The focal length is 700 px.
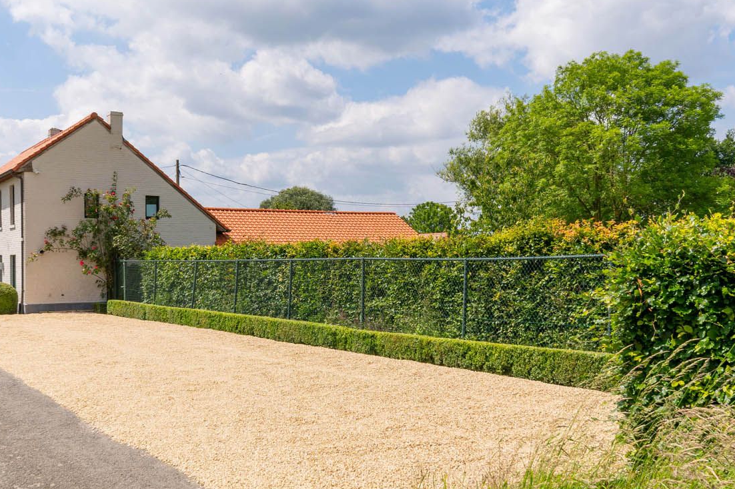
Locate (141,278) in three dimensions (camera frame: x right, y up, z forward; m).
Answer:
(-8.52, -1.29, 25.70)

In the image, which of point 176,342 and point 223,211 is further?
point 223,211

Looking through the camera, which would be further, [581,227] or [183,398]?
[581,227]

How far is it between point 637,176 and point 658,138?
2.06 metres

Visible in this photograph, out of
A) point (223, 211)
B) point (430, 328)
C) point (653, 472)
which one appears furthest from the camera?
point (223, 211)

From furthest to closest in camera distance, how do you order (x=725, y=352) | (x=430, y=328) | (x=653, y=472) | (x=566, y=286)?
(x=430, y=328), (x=566, y=286), (x=725, y=352), (x=653, y=472)

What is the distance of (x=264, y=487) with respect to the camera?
592cm

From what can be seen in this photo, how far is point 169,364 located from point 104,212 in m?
17.7

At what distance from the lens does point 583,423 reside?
470cm

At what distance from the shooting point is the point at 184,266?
22702mm

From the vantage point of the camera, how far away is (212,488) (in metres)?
5.83

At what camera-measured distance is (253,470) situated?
20.9 ft

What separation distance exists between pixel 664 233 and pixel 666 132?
29805 millimetres

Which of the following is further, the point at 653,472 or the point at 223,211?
the point at 223,211

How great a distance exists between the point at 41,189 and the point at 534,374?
22.9 meters

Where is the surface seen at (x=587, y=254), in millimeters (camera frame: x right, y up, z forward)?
(3376, -149, 11186)

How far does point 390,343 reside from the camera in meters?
13.8

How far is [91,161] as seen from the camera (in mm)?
28578

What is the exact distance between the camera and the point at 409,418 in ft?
28.3

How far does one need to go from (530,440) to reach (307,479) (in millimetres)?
2606

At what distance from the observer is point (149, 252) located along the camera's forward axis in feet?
85.0

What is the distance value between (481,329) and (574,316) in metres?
3.24

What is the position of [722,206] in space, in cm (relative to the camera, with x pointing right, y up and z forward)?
(1690, 184, 3526)
